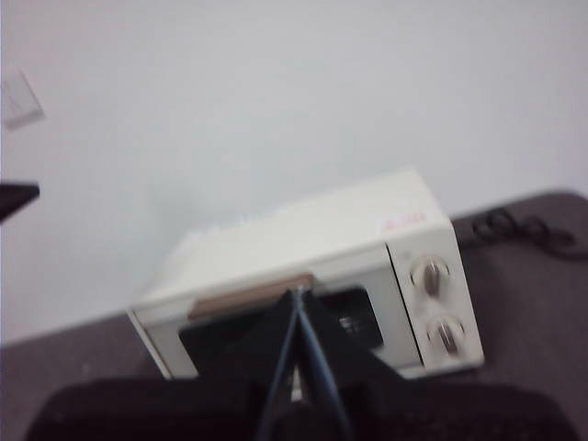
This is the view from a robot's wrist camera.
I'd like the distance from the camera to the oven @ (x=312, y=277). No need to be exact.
419 millimeters
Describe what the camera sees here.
A white, boxy toy-like oven with a dark front opening and two knobs on its right side sits on a dark surface against a pale wall. A dark cable lies behind it on the right. Blurry dark gripper fingers reach up from the bottom of the view.
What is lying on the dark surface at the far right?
A dark, coiled cable
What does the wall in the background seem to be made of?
Smooth, white-painted material
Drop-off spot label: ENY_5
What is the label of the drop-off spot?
ENY_5
